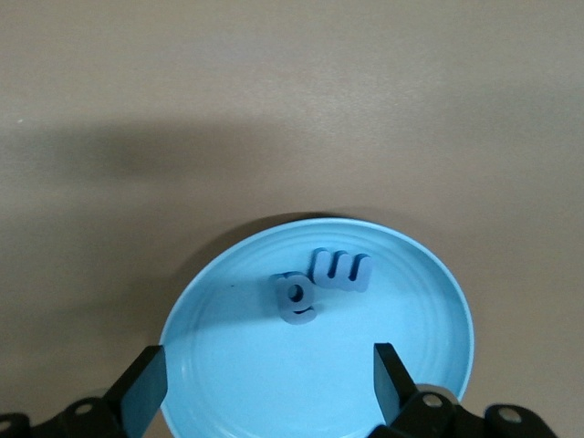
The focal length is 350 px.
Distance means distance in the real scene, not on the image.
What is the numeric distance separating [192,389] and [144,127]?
16.0 cm

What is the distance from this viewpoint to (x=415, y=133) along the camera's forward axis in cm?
21.3

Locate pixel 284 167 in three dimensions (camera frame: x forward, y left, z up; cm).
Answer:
(20.8, 0.6, 3.1)

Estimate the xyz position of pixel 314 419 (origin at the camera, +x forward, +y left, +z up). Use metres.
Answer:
(0.244, -0.014, -0.139)

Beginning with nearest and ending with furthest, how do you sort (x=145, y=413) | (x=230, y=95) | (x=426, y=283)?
(x=145, y=413) < (x=230, y=95) < (x=426, y=283)

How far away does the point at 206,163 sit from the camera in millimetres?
202

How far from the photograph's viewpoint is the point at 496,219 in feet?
0.77

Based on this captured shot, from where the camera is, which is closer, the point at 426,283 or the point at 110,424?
the point at 110,424

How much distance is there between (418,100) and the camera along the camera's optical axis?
20.9 centimetres

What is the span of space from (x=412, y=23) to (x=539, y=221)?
15.5 cm

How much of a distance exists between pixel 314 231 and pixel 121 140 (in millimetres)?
119

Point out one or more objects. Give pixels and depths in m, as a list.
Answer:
- blue plate (229, 384): 0.229 m

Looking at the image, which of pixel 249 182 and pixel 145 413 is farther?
pixel 249 182

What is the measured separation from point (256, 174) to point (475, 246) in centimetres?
15.4

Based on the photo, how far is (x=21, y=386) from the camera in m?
0.22

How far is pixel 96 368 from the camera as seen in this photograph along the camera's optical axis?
223 mm

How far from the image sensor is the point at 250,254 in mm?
206

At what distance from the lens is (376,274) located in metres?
0.22
